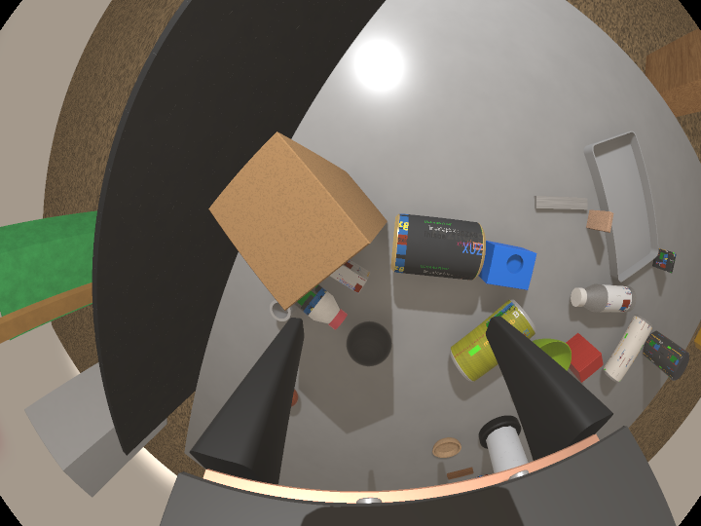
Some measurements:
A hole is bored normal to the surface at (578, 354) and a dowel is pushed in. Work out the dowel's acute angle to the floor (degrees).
0 degrees.
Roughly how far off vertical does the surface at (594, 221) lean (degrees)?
0 degrees.
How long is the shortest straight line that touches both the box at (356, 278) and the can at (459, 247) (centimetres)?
3.4cm.
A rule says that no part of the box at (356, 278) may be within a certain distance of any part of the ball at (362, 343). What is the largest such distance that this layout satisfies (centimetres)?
4.8cm.
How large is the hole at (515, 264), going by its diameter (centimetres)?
2.5cm.
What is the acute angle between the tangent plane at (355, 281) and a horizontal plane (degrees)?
1 degree.
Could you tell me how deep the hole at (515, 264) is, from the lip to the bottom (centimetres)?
0.8cm.
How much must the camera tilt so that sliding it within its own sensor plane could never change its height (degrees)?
16 degrees.
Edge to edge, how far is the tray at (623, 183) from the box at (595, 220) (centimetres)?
2.1cm.
